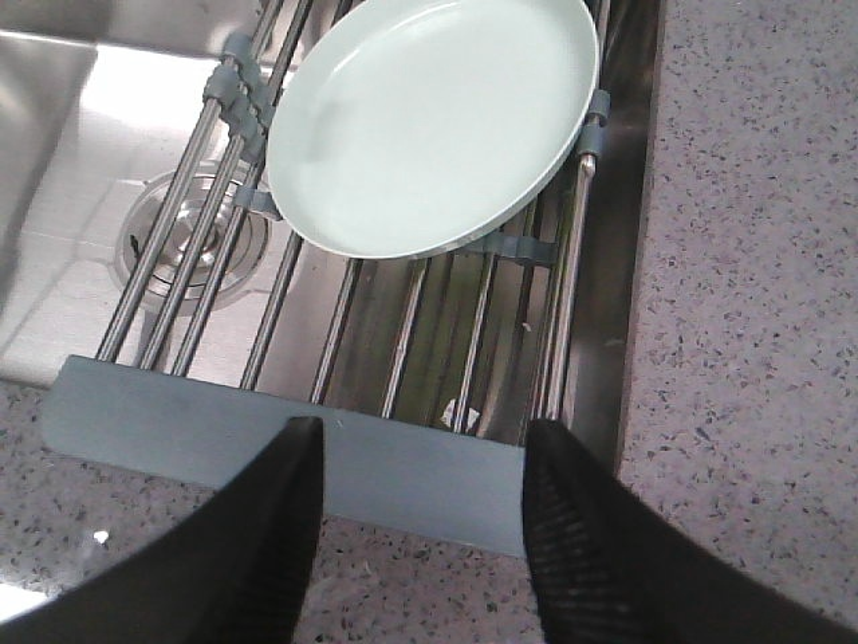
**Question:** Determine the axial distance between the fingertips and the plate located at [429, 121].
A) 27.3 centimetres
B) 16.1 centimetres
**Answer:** A) 27.3 centimetres

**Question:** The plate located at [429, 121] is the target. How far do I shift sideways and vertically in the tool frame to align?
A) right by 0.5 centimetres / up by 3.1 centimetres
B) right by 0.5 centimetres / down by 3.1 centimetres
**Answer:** A) right by 0.5 centimetres / up by 3.1 centimetres

